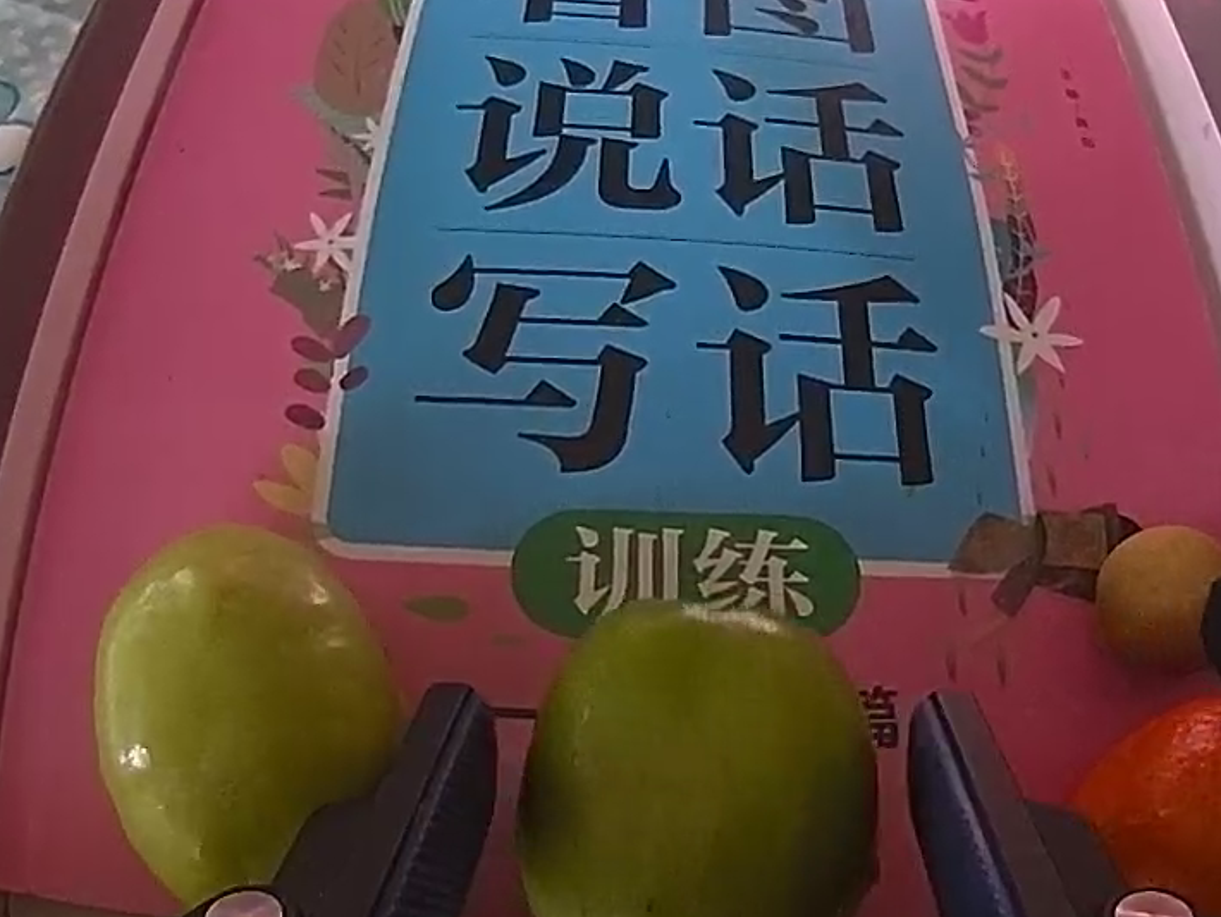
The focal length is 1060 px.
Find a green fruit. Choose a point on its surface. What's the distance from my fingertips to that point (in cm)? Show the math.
Where the fingertips would meet: pixel (709, 716), depth ≈ 13.1 cm
Green fruit: pixel (700, 819), depth ≈ 10.5 cm
Forward = object depth - fingertip depth = 10.5 - 13.1 = -2.6 cm
Right of the fingertips ≈ -0.1 cm
Down from the fingertips ≈ 0.4 cm
Total distance = sqrt(forward^2 + right^2 + down^2) = sqrt((-2.6)^2 + (-0.1)^2 + 0.4^2) = 2.6 cm
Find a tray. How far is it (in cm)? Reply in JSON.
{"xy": [47, 295], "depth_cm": 14.7}
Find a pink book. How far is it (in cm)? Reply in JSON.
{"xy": [184, 363], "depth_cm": 15.8}
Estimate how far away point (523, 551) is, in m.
0.154
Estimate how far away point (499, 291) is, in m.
0.172
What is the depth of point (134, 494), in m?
0.147
